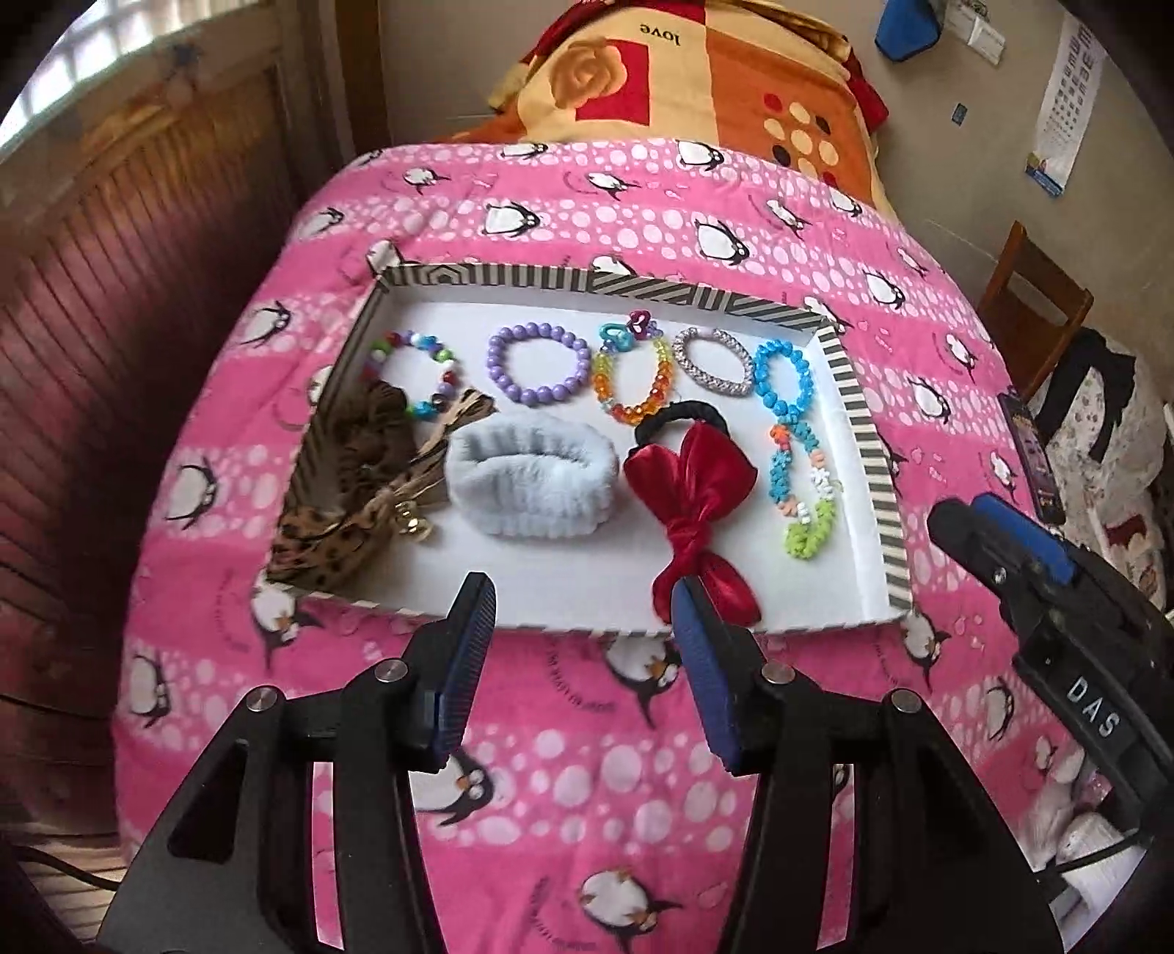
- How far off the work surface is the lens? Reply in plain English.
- The lens's height over the work surface is 21.9 cm.
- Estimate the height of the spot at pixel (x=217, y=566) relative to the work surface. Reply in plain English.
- Relative to the work surface, the height of the spot at pixel (x=217, y=566) is 0.0 cm.
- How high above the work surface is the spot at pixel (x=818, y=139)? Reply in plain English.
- Measured up from the work surface, the spot at pixel (x=818, y=139) is at 8.4 cm.
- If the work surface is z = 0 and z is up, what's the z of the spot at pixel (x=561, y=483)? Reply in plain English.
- The spot at pixel (x=561, y=483) is 4.0 cm above the work surface.
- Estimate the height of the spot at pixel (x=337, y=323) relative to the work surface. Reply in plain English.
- Measured up from the work surface, the spot at pixel (x=337, y=323) is at 0.0 cm.
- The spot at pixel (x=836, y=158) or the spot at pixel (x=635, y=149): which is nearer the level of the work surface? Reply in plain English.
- Of the spot at pixel (x=836, y=158) and the spot at pixel (x=635, y=149), the spot at pixel (x=635, y=149) is lower.
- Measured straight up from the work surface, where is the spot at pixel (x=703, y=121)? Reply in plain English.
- The spot at pixel (x=703, y=121) is 6.6 cm above the work surface.
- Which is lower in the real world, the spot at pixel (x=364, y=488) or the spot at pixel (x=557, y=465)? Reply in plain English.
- The one that's lower is the spot at pixel (x=364, y=488).
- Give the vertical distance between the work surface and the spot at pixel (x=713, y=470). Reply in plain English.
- Relative to the work surface, the height of the spot at pixel (x=713, y=470) is 2.6 cm.
